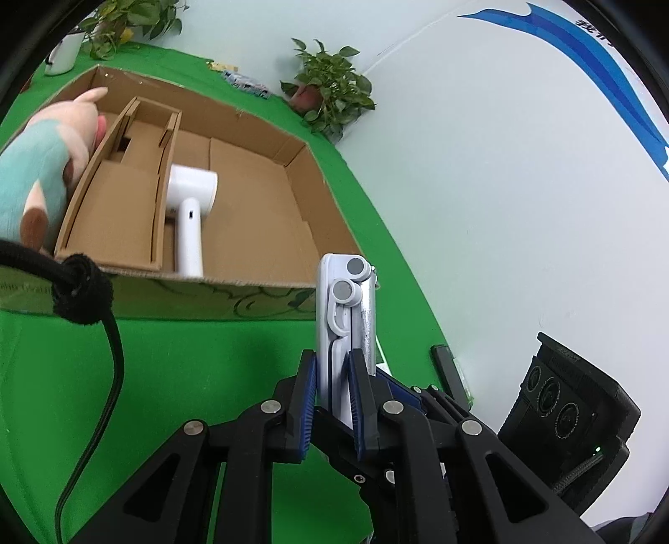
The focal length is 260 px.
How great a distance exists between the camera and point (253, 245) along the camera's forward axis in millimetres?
316

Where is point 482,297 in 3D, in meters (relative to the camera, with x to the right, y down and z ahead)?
(0.402, 0.020, 0.618)

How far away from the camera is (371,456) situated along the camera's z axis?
2.58 inches

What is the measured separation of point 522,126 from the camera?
1.654 feet

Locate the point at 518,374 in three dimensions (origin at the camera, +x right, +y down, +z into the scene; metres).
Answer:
(0.494, 0.225, 0.533)

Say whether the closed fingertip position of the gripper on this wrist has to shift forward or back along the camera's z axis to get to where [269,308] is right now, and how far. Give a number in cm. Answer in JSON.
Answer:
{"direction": "forward", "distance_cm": 11.8}

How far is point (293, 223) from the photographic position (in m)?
0.405

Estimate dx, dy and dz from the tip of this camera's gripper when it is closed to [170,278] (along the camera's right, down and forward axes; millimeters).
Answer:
(-109, -42, 17)

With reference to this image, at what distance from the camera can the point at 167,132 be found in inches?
9.29

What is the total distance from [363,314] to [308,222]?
337 mm

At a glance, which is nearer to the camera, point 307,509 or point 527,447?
point 527,447

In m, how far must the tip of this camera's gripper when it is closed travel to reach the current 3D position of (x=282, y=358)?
0.148

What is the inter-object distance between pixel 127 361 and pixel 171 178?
18.0cm

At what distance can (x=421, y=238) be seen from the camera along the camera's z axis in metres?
0.740

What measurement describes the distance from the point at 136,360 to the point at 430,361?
527mm

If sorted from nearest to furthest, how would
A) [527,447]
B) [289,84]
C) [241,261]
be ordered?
[527,447], [241,261], [289,84]

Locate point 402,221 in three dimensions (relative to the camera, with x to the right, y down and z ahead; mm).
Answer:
(217, -221, 784)

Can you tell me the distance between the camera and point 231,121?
36.3cm

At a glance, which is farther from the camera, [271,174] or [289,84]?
[289,84]

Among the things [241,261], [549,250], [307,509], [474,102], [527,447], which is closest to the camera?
[527,447]

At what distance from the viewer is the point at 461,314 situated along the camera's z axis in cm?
65.3

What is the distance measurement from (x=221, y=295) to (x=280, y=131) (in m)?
0.389

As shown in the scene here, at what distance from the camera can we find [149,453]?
0.401 ft

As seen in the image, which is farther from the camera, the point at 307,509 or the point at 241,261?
the point at 241,261

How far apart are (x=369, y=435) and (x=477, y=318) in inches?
26.46

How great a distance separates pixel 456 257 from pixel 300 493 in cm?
67.7

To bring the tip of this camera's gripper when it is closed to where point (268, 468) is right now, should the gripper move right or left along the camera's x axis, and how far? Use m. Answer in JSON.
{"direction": "left", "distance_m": 0.019}
